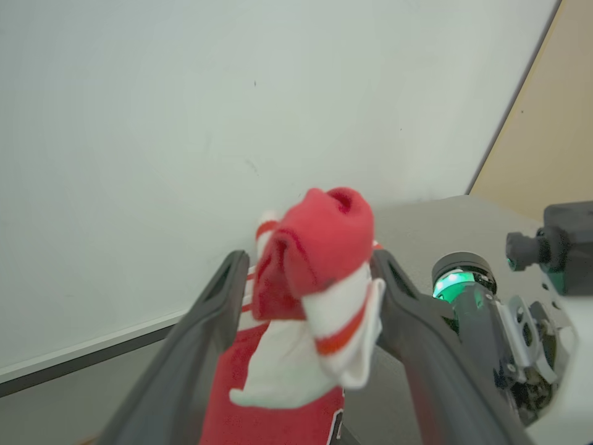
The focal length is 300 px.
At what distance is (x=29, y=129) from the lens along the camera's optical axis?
404mm

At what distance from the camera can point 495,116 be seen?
1369mm

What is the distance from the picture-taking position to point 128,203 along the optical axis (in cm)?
53.0

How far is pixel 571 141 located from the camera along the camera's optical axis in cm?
119.1

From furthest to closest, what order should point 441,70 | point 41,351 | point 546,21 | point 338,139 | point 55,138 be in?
point 546,21 → point 441,70 → point 338,139 → point 41,351 → point 55,138

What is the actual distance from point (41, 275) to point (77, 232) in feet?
0.299

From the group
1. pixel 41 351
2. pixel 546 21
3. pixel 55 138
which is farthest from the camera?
pixel 546 21

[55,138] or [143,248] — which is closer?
[55,138]

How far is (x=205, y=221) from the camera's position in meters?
0.646

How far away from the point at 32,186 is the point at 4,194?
35 millimetres

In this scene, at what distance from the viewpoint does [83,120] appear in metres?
0.440

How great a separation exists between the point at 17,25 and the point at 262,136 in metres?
0.398

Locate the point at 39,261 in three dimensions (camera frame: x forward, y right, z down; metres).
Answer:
(0.476, -0.412, 0.063)

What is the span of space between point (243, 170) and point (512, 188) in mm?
1321

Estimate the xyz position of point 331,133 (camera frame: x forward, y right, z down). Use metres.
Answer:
(0.768, 0.089, -0.224)

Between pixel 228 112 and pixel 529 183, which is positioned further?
pixel 529 183

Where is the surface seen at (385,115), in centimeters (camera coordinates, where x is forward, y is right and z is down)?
(87.4, 25.7, -30.8)

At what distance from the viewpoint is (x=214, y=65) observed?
0.526m

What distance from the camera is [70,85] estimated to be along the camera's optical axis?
41.4cm

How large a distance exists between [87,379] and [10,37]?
0.620 m

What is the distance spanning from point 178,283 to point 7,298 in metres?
0.287

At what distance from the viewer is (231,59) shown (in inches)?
21.19

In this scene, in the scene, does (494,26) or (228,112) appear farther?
(494,26)
